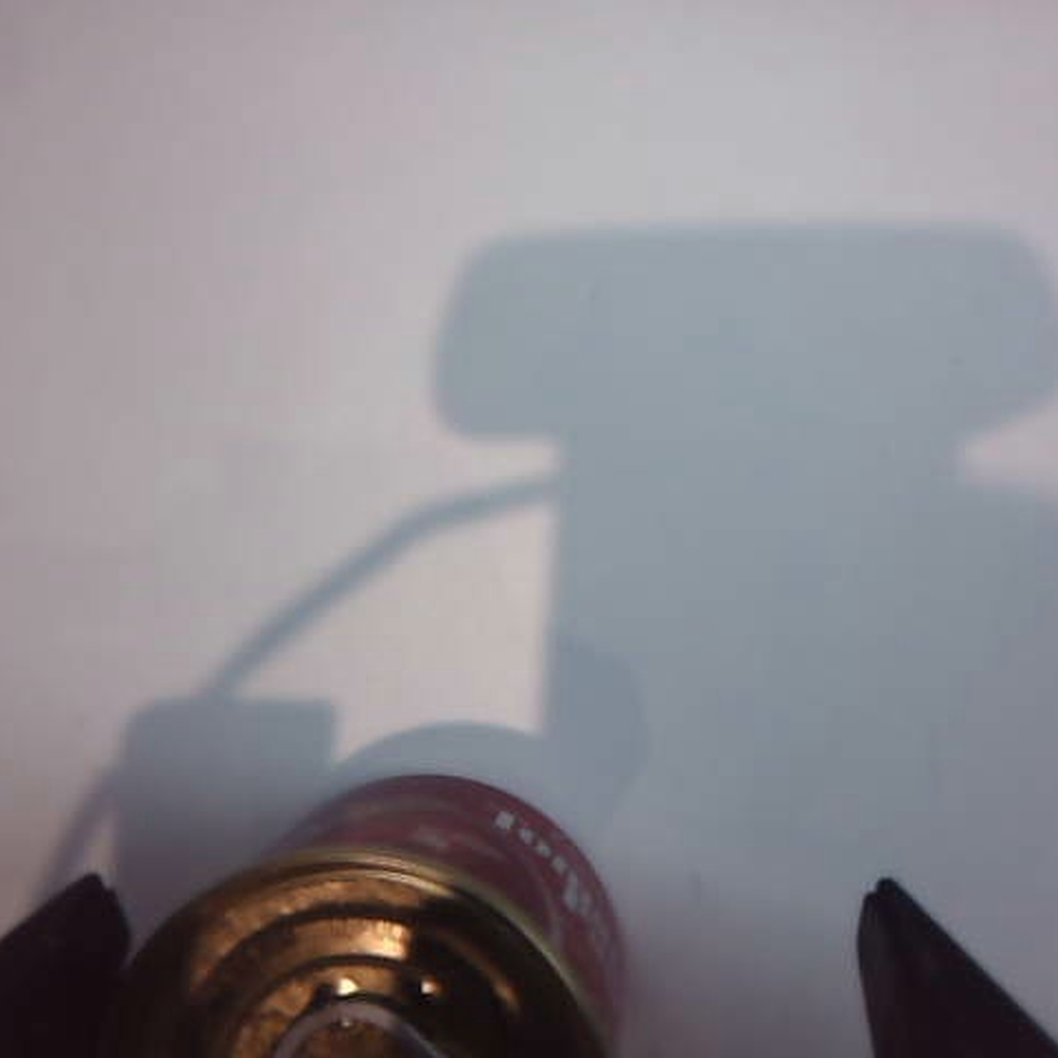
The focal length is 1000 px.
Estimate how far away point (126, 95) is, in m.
0.143
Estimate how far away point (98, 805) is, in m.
0.143
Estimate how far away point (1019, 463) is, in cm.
13.3
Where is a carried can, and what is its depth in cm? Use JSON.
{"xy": [428, 920], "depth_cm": 10.0}
